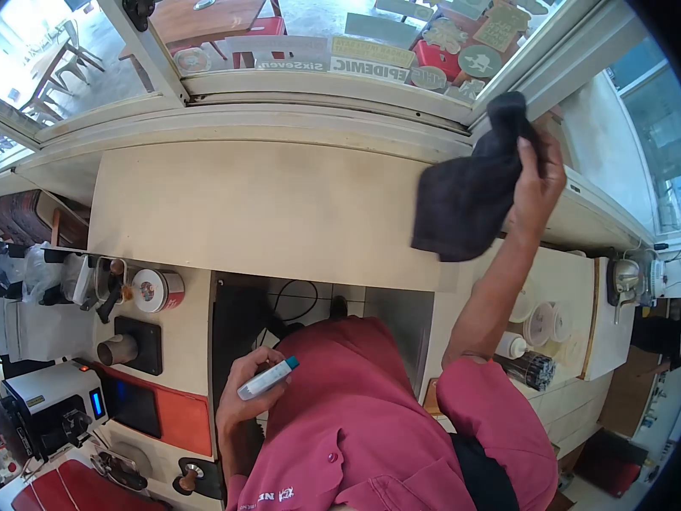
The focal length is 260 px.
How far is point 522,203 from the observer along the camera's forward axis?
9.28 inches

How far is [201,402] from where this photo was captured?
1.652ft

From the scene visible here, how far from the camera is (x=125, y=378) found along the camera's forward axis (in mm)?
459

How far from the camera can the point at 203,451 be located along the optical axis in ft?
1.588

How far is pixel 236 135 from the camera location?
0.432 metres

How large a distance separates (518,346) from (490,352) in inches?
8.24

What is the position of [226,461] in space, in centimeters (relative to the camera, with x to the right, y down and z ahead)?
(-16.9, 32.3, 28.7)

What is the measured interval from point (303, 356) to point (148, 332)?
0.386m

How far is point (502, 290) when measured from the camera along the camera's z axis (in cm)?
30.3

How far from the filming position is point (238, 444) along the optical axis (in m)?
0.304

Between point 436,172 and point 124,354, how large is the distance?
727mm

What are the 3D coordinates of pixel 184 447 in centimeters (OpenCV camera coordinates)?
(-40.5, 52.0, 47.2)

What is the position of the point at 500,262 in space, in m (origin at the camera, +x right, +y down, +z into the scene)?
(0.215, 0.008, 0.304)

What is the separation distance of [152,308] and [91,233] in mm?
242

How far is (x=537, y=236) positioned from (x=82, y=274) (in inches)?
30.26

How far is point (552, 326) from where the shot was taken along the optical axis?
51.7 centimetres

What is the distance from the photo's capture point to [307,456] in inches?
8.85
